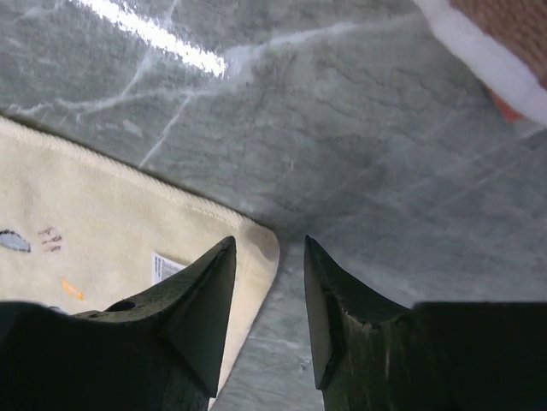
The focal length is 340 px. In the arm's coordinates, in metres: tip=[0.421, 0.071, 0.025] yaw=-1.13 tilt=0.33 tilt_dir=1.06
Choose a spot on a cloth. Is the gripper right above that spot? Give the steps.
Cloth: pixel (498, 36)
Spot straight below the gripper: (273, 231)
Error right in the image ≈ 0.055 m
Error up in the image ≈ 0.090 m
Image right, in the arm's axes = (cos(yaw), sin(yaw)) = (cos(-1.13), sin(-1.13)) = (0.427, -0.904)
Image up, in the arm's axes = (-sin(yaw), cos(yaw)) = (0.904, 0.427)
Move = error right × image right + error up × image up = 0.055 × (0.427, -0.904) + 0.090 × (0.904, 0.427) = (0.105, -0.011) m
Target = tip + move = (0.421, 0.071) + (0.105, -0.011) = (0.526, 0.060) m
Length of the move = √(0.105² + (-0.011)²) = 0.106 m
Lined up (within 0.02 m)? 0.106 ≥ 0.02, so no
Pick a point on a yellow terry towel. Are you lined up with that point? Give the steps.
Yellow terry towel: pixel (94, 230)
Spot straight below the gripper: (273, 231)
Error right in the image ≈ -0.102 m
Error up in the image ≈ -0.016 m
Image right, in the arm's axes = (cos(yaw), sin(yaw)) = (cos(-1.13), sin(-1.13)) = (0.427, -0.904)
Image up, in the arm's axes = (-sin(yaw), cos(yaw)) = (0.904, 0.427)
Move = error right × image right + error up × image up = -0.102 × (0.427, -0.904) + (-0.016) × (0.904, 0.427) = (-0.058, 0.085) m
Target = tip + move = (0.421, 0.071) + (-0.058, 0.085) = (0.363, 0.156) m
Length of the move = √((-0.058)² + 0.085²) = 0.103 m
Lined up (within 0.02 m)? 0.103 ≥ 0.02, so no
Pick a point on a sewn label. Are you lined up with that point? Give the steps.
Sewn label: pixel (164, 267)
Spot straight below the gripper: (273, 231)
Error right in the image ≈ -0.064 m
Error up in the image ≈ -0.038 m
Image right, in the arm's axes = (cos(yaw), sin(yaw)) = (cos(-1.13), sin(-1.13)) = (0.427, -0.904)
Image up, in the arm's axes = (-sin(yaw), cos(yaw)) = (0.904, 0.427)
Move = error right × image right + error up × image up = -0.064 × (0.427, -0.904) + (-0.038) × (0.904, 0.427) = (-0.062, 0.042) m
Target = tip + move = (0.421, 0.071) + (-0.062, 0.042) = (0.359, 0.113) m
Length of the move = √((-0.062)² + 0.042²) = 0.075 m
Lined up (within 0.02 m)? 0.075 ≥ 0.02, so no
